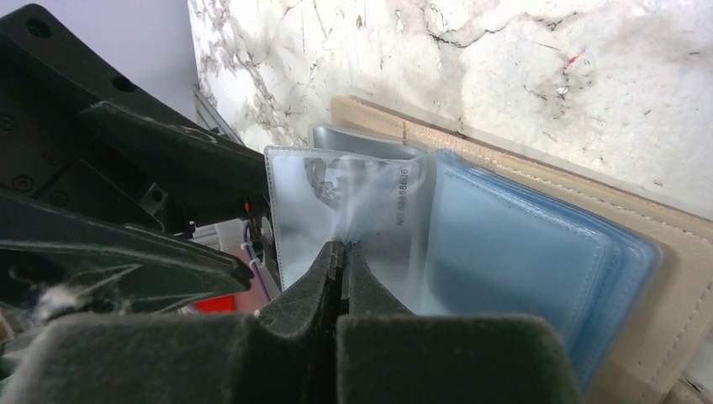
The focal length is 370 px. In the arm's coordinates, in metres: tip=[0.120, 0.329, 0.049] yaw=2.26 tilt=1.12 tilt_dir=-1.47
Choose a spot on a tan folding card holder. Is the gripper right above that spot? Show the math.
Tan folding card holder: at (667, 326)
Where the gripper would land: (345, 250)
Error right in the image ≈ 0.094 m
Error up in the image ≈ 0.010 m (as if seen from straight overhead; perspective puts the point's pixel below the landing spot)
Image right, in the arm's axes = (cos(yaw), sin(yaw)) = (cos(2.26), sin(2.26)) = (-0.636, 0.772)
Image up, in the arm's axes = (-sin(yaw), cos(yaw)) = (-0.772, -0.636)
Move = error right × image right + error up × image up = 0.094 × (-0.636, 0.772) + 0.010 × (-0.772, -0.636) = (-0.068, 0.066) m
Goal = tip + move = (0.120, 0.329) + (-0.068, 0.066) = (0.052, 0.395) m
Distance to move = √((-0.068)² + 0.066²) = 0.095 m
Lined up (within 0.02 m)? 0.095 ≥ 0.02, so no
